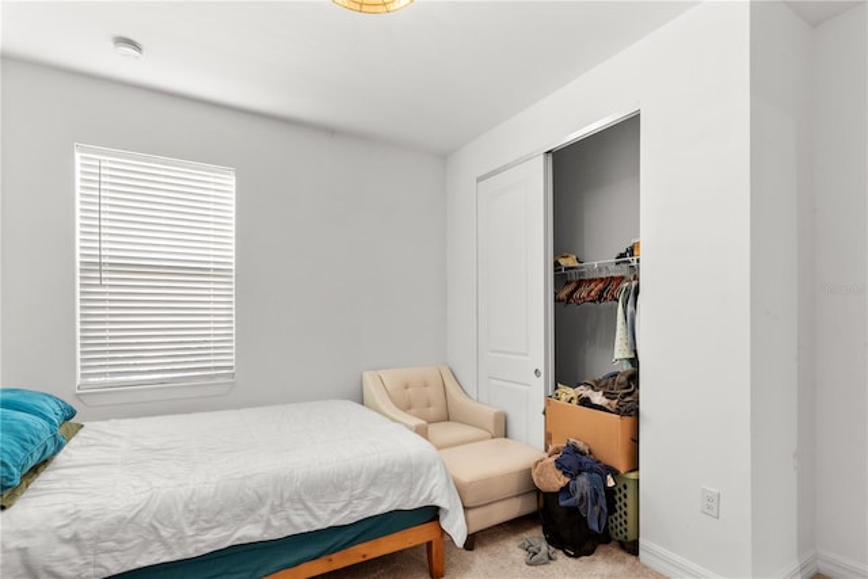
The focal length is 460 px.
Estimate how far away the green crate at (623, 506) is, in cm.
240.8
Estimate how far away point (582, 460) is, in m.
2.426
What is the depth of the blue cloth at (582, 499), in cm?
232.2
